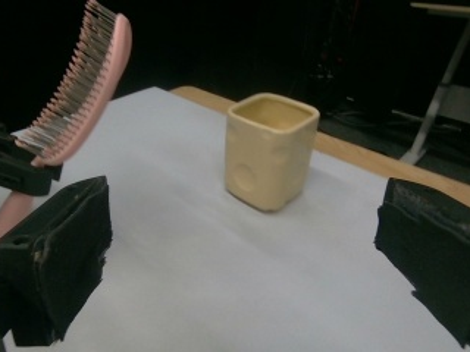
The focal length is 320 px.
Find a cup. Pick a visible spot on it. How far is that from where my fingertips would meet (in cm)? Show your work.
Where the fingertips would meet: at (236, 194), depth ~ 11.2 cm
Cup: at (270, 151), depth ~ 31.9 cm
Forward = object depth - fingertip depth = 31.9 - 11.2 = 20.7 cm
Right of the fingertips ~ 5.1 cm
Down from the fingertips ~ -3.0 cm
Distance = sqrt(forward**2 + right**2 + down**2) = sqrt(20.7**2 + 5.1**2 + (-3.0)**2) = 21.5 cm
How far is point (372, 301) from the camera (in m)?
0.28
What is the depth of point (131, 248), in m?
0.33
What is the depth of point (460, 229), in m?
0.07
